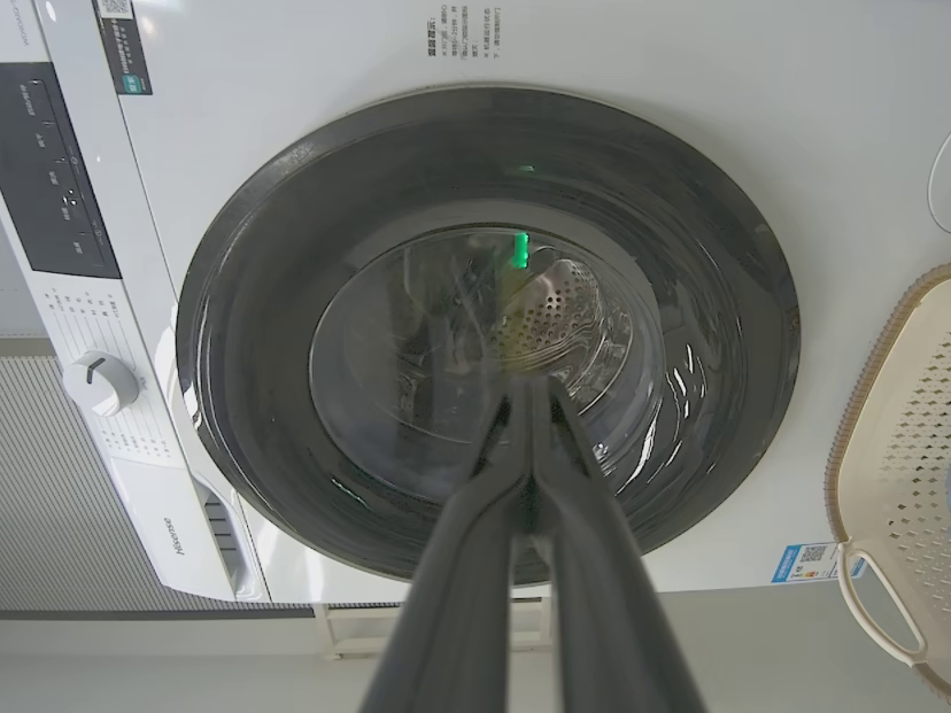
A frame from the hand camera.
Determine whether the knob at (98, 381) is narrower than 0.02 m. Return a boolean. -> false
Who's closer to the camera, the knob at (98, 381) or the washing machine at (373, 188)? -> the washing machine
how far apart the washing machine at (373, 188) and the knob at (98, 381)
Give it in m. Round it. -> 0.28 m
